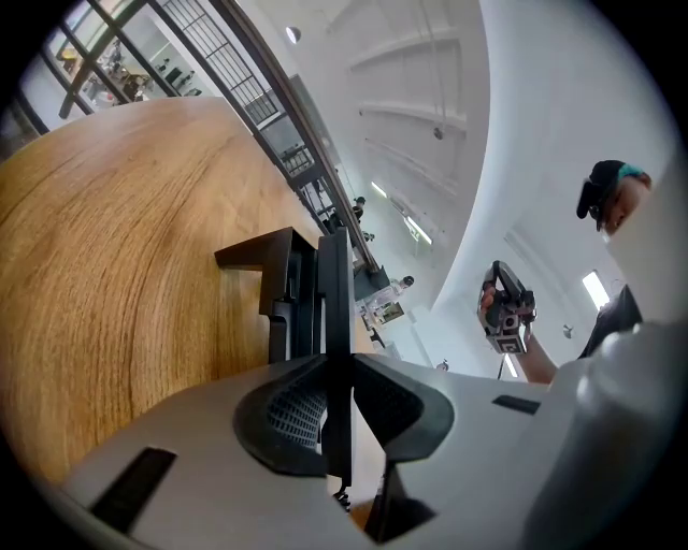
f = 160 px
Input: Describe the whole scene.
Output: A gripper with black fingertips is at a black angular object beside a wood-grain tabletop, seen through a tilted fisheye lens. To the right, someone with dark headgear is near a raised hand-held device. Behind them is a bright room with white walls, ceiling lights, dark-framed windows and other people.
Input: What distance is point column 412, row 255 from the camera at? Roughly is fine.
Output: 16 ft
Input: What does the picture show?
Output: A tilted fisheye view of a gripper at a black object on a wooden surface, with people in a bright room behind.
Input: From the camera, how far is point column 445, row 214? Roughly is fine.
Output: 10 ft
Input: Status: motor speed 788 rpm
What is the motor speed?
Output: 788 rpm
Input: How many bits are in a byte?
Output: Eight bits
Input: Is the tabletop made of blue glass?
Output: No, it has a brown wood-grain surface.
